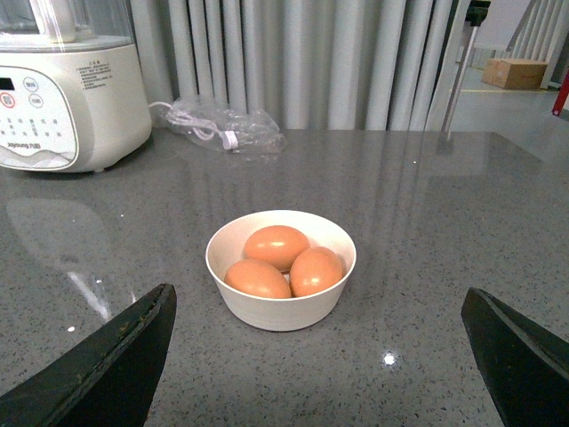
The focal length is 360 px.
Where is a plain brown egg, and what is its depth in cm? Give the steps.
Position in the image: (255, 277)
Endpoints: (227, 272), (287, 284)
Size in pixels = √((287 - 227)² + (284 - 272)²) = 61 px
Physical size ≈ 4.7 cm
Depth = focal length × physical size / size in pixels = 360 × 4.7 / 61 = 27.7 cm
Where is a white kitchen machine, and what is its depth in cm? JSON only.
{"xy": [74, 106], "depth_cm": 44.0}
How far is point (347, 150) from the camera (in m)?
0.616
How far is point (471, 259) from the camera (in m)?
0.349
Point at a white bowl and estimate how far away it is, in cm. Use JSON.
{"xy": [265, 313], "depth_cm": 24.7}
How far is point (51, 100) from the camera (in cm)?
42.9
